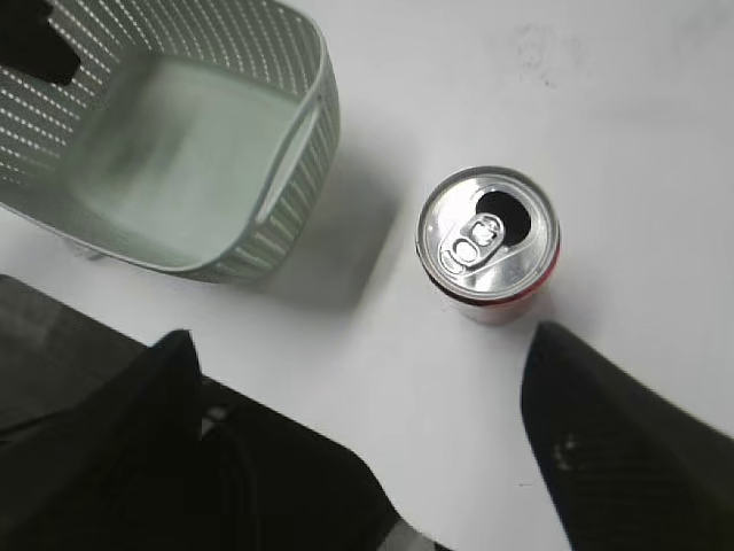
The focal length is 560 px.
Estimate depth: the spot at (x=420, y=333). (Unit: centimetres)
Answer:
34.6 cm.
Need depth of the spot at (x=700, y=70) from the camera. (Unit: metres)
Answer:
0.335 m.
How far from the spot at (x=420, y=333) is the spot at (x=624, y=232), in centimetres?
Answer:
13.3 cm.
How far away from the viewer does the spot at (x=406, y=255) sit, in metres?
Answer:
0.356 m.
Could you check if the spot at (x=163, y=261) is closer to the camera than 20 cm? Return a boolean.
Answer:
False
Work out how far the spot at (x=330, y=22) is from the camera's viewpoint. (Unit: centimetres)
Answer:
40.4 cm.
